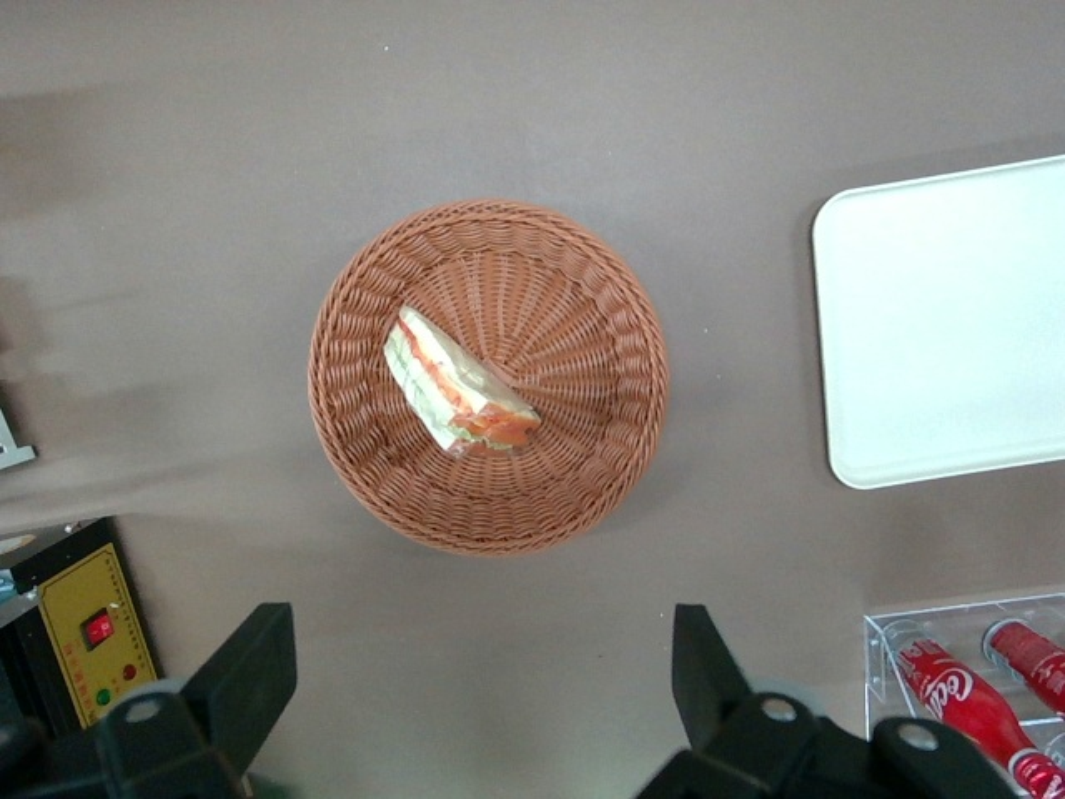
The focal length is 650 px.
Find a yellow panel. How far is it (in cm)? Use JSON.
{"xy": [94, 633], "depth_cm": 55.5}
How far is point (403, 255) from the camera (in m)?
0.52
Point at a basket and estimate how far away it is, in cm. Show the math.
Pixel: (599, 485)
Edge pixels: (308, 378), (668, 378)
Apparent span = 668 - 308 = 360 px
Physical span ~ 29.1 cm
Depth = focal length * physical span / apparent span = 650 * 29.1 / 360 = 52.5 cm
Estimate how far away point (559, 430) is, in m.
0.57
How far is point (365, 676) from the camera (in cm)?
63.5
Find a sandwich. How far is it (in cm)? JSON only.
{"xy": [458, 385], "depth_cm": 46.6}
